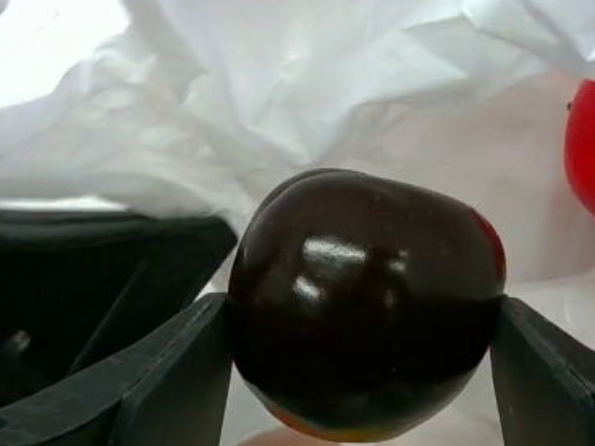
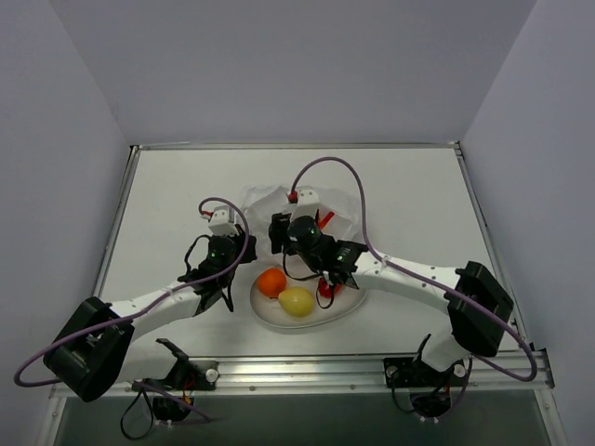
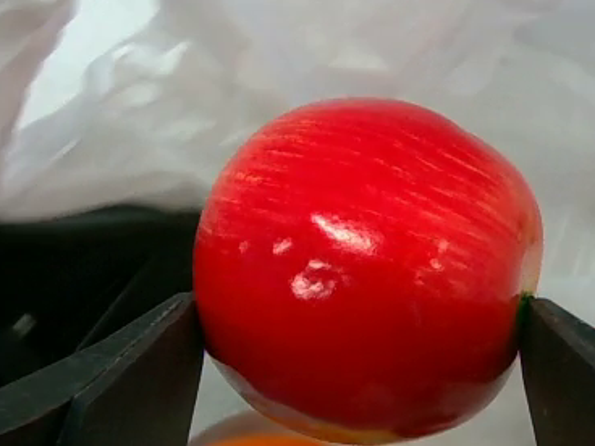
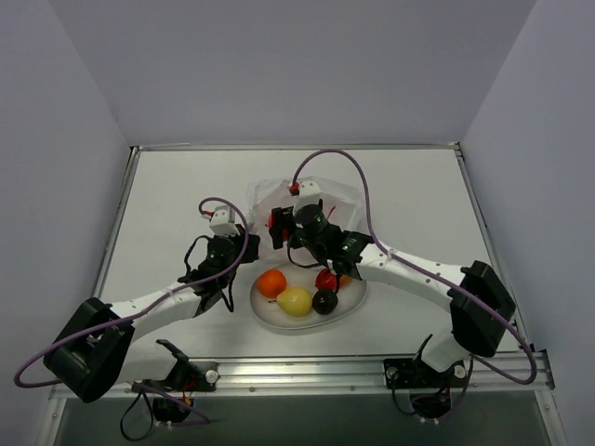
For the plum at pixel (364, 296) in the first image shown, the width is 2 inches.
